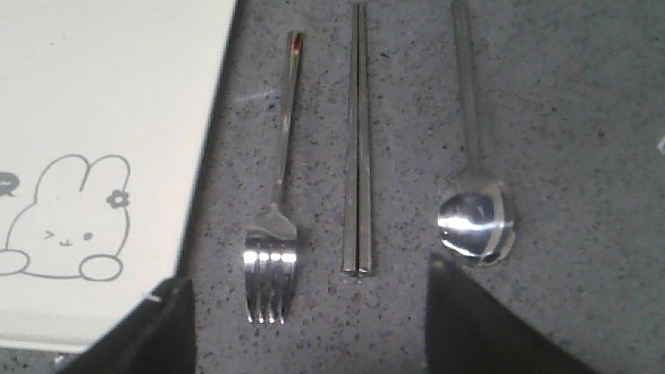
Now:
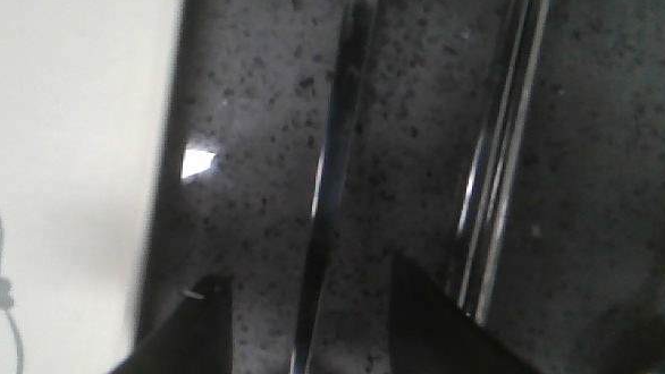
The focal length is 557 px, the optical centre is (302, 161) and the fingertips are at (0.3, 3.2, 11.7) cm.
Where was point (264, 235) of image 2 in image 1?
[256, 164]
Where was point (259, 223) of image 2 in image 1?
[253, 161]
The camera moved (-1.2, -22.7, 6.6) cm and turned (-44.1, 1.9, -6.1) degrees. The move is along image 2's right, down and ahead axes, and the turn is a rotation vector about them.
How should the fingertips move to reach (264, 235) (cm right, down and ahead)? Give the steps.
Same point in image 1: (256, 164)
Lens distortion: small
Corrected for the turn = (256, 164) rotated by (44.1, -1.9, 6.1) degrees = (245, -383)
Disparity in y = -383 - 235 = -618 px
Pixels from centre = -383 - 161 = -544 px
Depth = (focal length × move down - pixels from centre × move ahead) / disparity = (557 × (-22.7) - (-544) × 6.6) / (-618) = (-12643.9 - (-3590.4)) / (-618) = -9053.5 / (-618) = 14.6 cm
Right of the camera = (x - centre x) × depth / focal length = (264 - 302) × 14.6 / 557 = -1.0 cm
Down from the camera = (y - centre y) × depth / focal length = (235 - 161) × 14.6 / 557 = 1.9 cm
Offset = (right, down, depth) - fingertips = (-1.0, 1.9, 14.6) - (0.3, 3.2, 11.7) = (-1.3, -1.3, 2.9) cm
Between the fingers? no
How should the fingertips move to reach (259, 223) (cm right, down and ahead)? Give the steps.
Same point in image 1: (253, 161)
Lens distortion: small
Corrected for the turn = (253, 161) rotated by (44.1, -1.9, 6.1) degrees = (241, -389)
Disparity in y = -389 - 223 = -612 px
Pixels from centre = -389 - 161 = -550 px
Depth = (focal length × move down - pixels from centre × move ahead) / disparity = (557 × (-22.7) - (-550) × 6.6) / (-612) = (-12643.9 - (-3630)) / (-612) = -9013.9 / (-612) = 14.7 cm
Right of the camera = (x - centre x) × depth / focal length = (259 - 302) × 14.7 / 557 = -1.1 cm
Down from the camera = (y - centre y) × depth / focal length = (223 - 161) × 14.7 / 557 = 1.6 cm
Offset = (right, down, depth) - fingertips = (-1.1, 1.6, 14.7) - (0.3, 3.2, 11.7) = (-1.4, -1.6, 3.0) cm
Between the fingers? no
